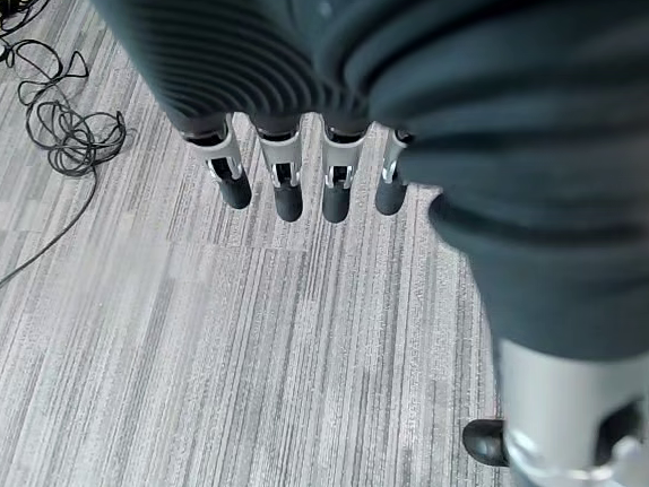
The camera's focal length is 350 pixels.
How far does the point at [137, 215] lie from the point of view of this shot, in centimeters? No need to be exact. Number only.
70
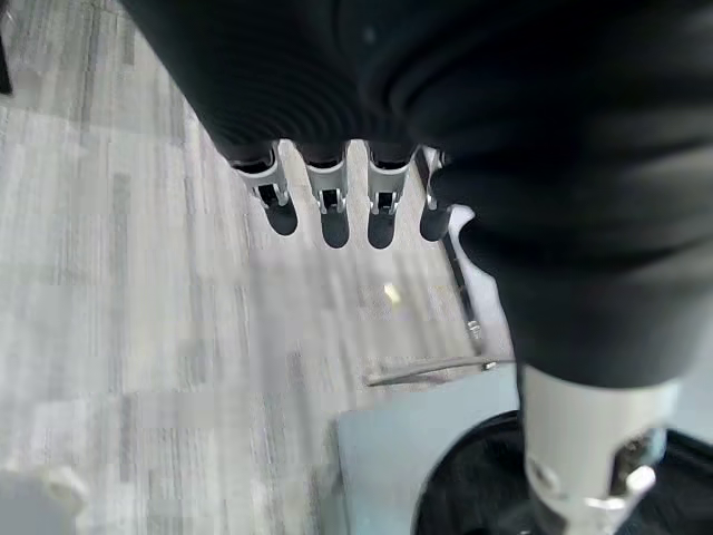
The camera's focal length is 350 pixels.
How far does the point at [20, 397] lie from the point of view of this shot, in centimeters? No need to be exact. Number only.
45
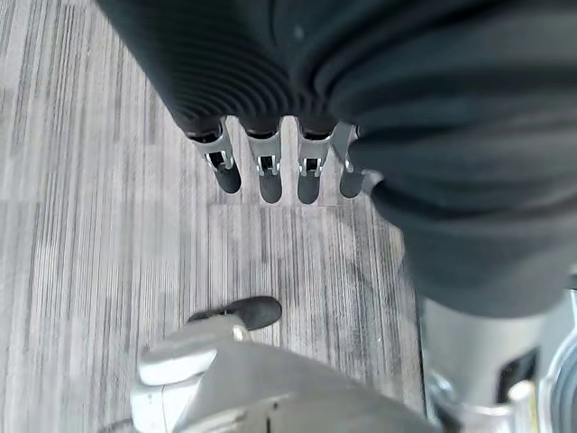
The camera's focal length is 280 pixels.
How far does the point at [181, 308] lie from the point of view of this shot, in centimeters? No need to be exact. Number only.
52
